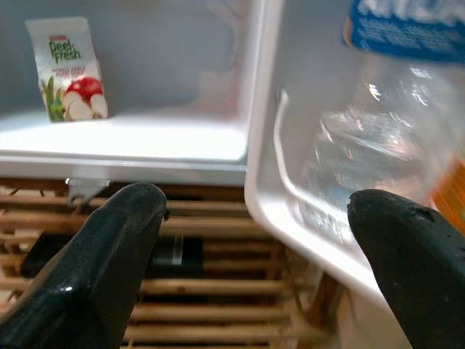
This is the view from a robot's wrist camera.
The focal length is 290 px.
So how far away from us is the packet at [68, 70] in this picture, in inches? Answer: 14 in
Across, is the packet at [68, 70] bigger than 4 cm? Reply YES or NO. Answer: YES
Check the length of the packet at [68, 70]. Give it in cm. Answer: 12 cm
